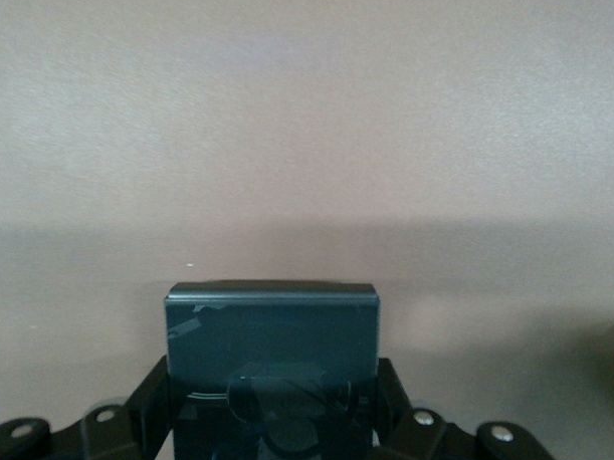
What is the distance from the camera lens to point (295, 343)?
13.1 centimetres

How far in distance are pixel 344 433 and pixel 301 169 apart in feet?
0.324

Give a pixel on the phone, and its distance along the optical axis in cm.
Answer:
(273, 335), 13.1 cm

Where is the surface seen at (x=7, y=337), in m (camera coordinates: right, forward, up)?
(-0.124, 0.159, -0.045)

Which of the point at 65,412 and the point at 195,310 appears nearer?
the point at 195,310

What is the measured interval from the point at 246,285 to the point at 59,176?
0.288 feet

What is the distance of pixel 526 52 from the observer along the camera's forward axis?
153mm

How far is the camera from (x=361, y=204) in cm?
15.8

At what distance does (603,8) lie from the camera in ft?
0.499

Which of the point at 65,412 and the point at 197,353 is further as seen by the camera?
the point at 65,412

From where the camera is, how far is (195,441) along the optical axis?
0.134 metres

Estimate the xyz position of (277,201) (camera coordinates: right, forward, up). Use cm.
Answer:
(-1.2, 15.6, 1.1)

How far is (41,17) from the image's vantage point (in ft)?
0.476

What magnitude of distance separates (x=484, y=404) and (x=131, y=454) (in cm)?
14.6

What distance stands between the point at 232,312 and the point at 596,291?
153 millimetres

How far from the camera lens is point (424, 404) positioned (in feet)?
0.548

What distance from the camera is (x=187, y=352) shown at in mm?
131
